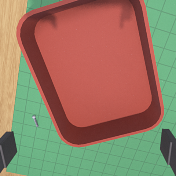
### left or right of the jaws: the bolt at column 35, row 120
Answer in JSON.
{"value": "left"}

### Quick check: fingertips to the bolt at column 35, row 120, along the approach axis, how far? Report lengths in m. Answer in JSON.
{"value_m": 0.318}

